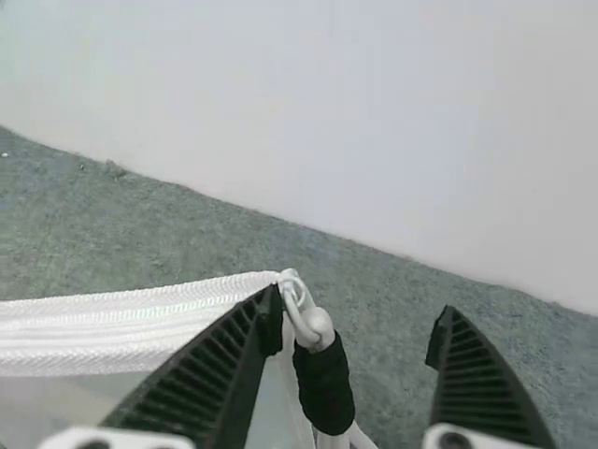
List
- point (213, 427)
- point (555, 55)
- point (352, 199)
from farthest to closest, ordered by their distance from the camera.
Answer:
point (352, 199), point (555, 55), point (213, 427)

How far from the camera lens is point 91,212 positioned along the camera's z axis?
0.42 m

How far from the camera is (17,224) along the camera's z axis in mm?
403

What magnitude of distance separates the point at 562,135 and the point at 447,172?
91 mm

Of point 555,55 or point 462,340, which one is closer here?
point 462,340

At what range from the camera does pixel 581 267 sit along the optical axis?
0.38 metres

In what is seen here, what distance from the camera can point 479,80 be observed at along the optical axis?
327mm

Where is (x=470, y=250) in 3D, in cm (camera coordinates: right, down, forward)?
(15.9, 2.5, 41.1)

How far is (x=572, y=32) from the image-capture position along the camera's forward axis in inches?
11.41

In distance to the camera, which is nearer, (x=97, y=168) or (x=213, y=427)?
(x=213, y=427)

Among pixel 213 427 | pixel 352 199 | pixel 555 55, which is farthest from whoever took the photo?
pixel 352 199

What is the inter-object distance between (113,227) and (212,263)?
0.11m

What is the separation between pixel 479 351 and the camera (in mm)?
99

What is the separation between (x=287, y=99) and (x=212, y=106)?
0.273 ft

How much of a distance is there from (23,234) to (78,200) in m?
0.06

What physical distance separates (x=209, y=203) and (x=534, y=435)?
1.319 ft

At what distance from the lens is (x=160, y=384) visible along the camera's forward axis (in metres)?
0.09

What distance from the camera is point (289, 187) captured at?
17.60 inches

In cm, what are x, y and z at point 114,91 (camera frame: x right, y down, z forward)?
(-20.7, -14.4, 45.5)

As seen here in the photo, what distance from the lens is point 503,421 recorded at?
80mm

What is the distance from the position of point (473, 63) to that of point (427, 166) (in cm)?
9.4

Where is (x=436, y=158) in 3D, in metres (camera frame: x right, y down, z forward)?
(0.115, -0.059, 0.376)

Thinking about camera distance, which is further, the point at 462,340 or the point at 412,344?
the point at 412,344
